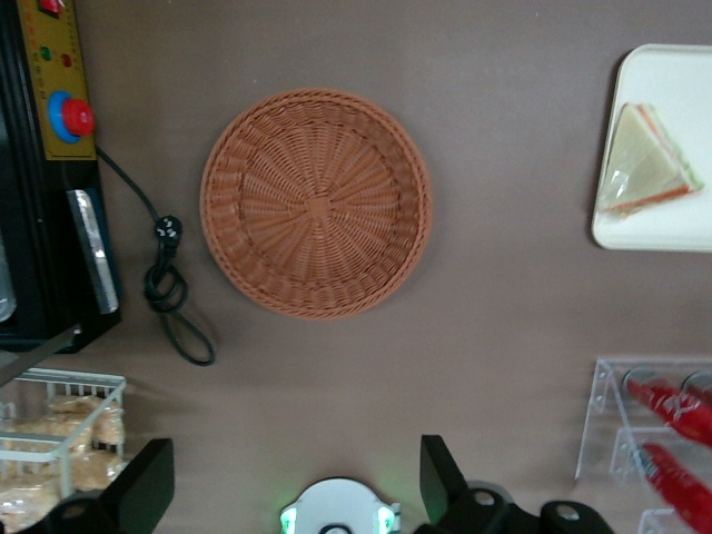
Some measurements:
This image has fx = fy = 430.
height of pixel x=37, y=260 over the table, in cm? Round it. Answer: About 14 centimeters.
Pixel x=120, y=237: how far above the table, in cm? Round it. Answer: About 0 centimeters.
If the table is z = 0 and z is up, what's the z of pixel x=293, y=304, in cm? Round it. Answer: About 5 centimeters.
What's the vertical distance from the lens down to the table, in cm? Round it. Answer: About 60 centimeters.
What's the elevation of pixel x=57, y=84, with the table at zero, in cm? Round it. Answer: About 7 centimeters.
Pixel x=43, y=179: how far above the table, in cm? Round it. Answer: About 12 centimeters.
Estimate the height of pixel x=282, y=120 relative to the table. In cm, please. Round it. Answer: About 2 centimeters.
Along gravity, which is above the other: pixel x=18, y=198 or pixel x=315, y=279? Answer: Pixel x=18, y=198.
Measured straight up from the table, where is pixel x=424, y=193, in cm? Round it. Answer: About 5 centimeters.
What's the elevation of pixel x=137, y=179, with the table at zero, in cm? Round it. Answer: About 0 centimeters.
